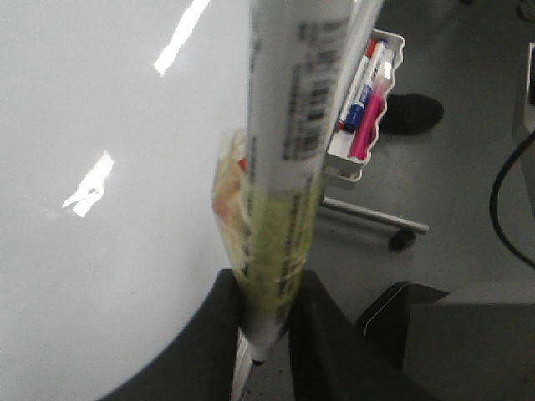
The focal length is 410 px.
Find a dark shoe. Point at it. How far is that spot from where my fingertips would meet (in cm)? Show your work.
Where the fingertips would meet: pixel (266, 301), depth ≈ 11.6 cm
Dark shoe: pixel (414, 113), depth ≈ 137.1 cm
Ahead = object depth − fingertip depth = 137.1 − 11.6 = 125.5 cm
Right of the fingertips ≈ 48.3 cm
Down from the fingertips ≈ -26.7 cm
Total distance = √(ahead² + right² + down²) = √(125.5² + 48.3² + (-26.7)²) = 137.1 cm
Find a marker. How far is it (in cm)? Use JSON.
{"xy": [284, 168], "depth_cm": 8.4}
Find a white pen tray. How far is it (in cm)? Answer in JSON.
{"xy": [364, 101], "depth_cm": 51.6}
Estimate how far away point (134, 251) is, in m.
0.200
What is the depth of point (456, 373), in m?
0.660
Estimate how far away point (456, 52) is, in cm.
154.5
